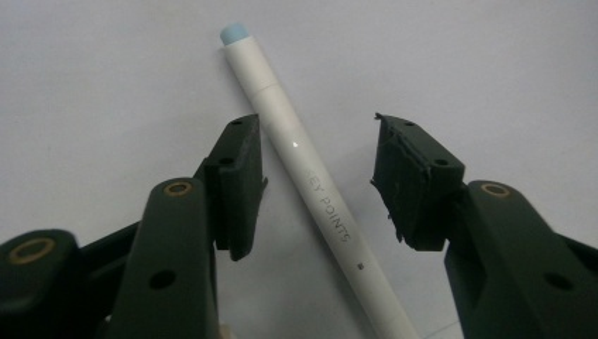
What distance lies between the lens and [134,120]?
0.113 metres

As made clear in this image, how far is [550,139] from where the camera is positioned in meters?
0.129

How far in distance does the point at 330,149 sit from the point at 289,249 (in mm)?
41

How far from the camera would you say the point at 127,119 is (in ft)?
0.371

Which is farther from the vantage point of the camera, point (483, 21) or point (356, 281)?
point (483, 21)

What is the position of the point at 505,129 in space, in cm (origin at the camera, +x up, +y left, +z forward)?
(1.7, -8.7, 12.8)

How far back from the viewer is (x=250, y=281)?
0.363 ft

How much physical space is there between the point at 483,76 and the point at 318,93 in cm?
7.2

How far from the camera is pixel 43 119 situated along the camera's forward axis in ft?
0.361

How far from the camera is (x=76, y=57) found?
4.48 inches

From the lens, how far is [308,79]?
122mm

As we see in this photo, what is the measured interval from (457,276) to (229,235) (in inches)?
2.26

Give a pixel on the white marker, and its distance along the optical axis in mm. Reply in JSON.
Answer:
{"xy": [318, 194], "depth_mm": 107}

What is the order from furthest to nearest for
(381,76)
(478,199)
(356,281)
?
(381,76) > (356,281) > (478,199)

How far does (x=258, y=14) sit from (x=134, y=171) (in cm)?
7.7

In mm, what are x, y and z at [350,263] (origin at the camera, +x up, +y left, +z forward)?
(-32, -17, 104)

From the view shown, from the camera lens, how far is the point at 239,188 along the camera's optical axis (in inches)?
2.98

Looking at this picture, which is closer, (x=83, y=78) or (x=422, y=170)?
(x=422, y=170)
